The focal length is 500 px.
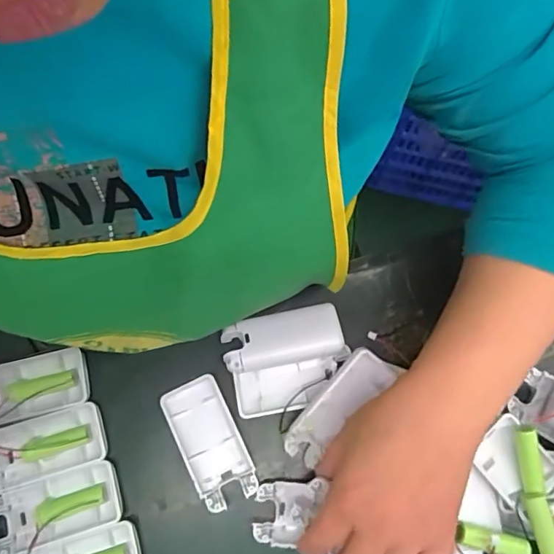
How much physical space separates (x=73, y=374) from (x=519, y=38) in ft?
1.233

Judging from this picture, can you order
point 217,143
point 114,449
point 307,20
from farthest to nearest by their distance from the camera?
1. point 114,449
2. point 217,143
3. point 307,20

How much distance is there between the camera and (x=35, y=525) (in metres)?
0.382

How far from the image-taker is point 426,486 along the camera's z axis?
0.293m

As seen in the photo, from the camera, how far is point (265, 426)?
39.7 centimetres

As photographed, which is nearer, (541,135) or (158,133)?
(158,133)

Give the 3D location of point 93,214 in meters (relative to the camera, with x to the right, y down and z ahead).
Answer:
(-0.099, -0.034, 0.273)

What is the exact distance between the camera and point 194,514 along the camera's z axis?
386mm

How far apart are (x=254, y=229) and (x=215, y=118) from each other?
69mm

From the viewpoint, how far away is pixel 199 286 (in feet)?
0.969

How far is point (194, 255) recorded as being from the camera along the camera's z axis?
279 mm

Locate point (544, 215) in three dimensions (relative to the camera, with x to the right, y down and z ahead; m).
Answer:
(0.161, -0.037, 0.302)

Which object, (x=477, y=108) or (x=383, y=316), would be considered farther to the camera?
(x=383, y=316)

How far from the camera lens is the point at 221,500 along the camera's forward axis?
37.6cm

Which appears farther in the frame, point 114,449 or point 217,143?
point 114,449

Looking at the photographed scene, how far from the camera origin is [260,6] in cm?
20.6

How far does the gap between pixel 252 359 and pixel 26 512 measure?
0.205m

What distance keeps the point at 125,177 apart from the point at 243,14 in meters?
0.099

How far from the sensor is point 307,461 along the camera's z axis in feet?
1.246

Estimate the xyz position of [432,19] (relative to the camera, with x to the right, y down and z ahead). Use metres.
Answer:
(0.070, -0.116, 0.225)

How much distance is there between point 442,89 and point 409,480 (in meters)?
0.220

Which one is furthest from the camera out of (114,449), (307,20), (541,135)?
(114,449)

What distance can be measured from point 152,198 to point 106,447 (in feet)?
0.725
